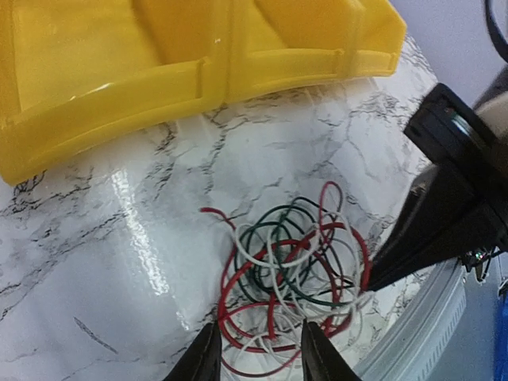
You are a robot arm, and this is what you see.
Along where the gripper points, the separation between its tips and the yellow plastic three-compartment bin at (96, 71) is ninety millimetres.
The alignment correction needed for the yellow plastic three-compartment bin in the gripper frame is one hundred two millimetres left and one hundred two millimetres up.
